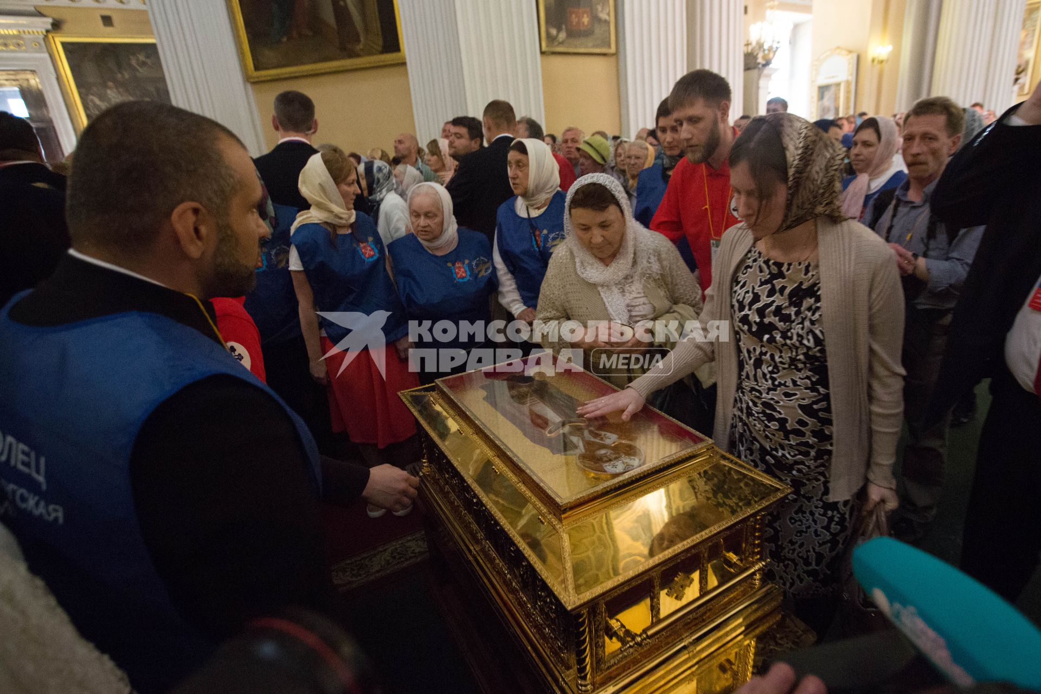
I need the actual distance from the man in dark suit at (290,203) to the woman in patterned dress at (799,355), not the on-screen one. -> 7.9 feet
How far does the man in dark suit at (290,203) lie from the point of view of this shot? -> 9.9 feet
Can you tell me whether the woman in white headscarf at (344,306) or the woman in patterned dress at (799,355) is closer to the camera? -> the woman in patterned dress
